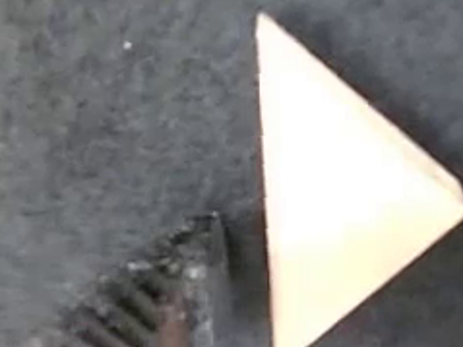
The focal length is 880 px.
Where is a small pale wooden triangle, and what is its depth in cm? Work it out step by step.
Position in the image: (359, 202)
Opposite edges: (266, 192), (457, 181)
Size in pixels = √((457 − 266)² + (192 − 181)²) = 191 px
Actual size ≈ 2.4 cm
Depth = focal length × actual size / size in pixels = 880 × 2.4 / 191 = 11.1 cm
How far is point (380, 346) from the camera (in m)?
0.126
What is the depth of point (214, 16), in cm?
10.3
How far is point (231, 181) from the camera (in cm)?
11.4
